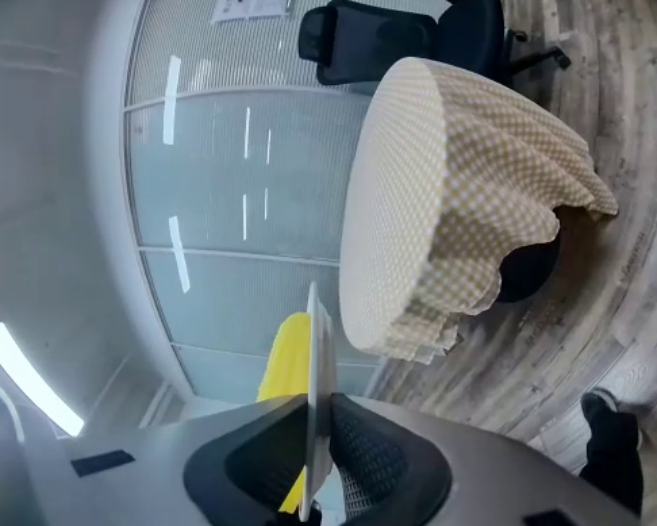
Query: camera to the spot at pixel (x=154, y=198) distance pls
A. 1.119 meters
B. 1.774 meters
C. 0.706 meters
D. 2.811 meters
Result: A.
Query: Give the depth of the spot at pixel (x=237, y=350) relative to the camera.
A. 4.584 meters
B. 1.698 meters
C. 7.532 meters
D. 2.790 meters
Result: B.
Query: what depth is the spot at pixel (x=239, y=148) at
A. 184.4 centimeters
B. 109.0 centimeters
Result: B.
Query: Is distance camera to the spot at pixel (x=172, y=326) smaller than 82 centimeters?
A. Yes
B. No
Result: B.
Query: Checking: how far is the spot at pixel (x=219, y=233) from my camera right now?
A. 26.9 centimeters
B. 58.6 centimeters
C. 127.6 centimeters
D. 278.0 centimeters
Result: C.
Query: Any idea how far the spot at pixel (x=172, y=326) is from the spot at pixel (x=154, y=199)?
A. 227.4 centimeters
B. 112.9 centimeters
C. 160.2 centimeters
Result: B.
